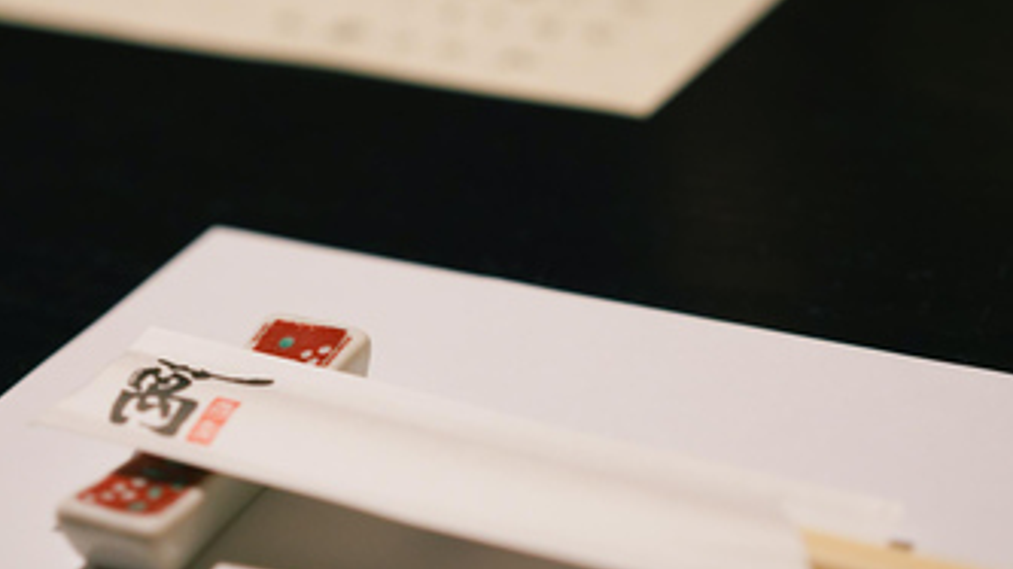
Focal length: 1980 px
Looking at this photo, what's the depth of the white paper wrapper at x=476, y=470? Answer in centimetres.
26.3 centimetres.
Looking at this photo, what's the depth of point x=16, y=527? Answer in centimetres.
27.9 centimetres.
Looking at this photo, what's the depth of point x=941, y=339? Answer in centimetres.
31.9 centimetres.
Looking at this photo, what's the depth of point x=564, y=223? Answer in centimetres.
36.4 centimetres.
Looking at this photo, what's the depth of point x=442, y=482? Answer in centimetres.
26.1 centimetres.
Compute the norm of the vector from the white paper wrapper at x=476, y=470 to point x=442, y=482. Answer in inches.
Roughly 0.2 inches in a straight line.
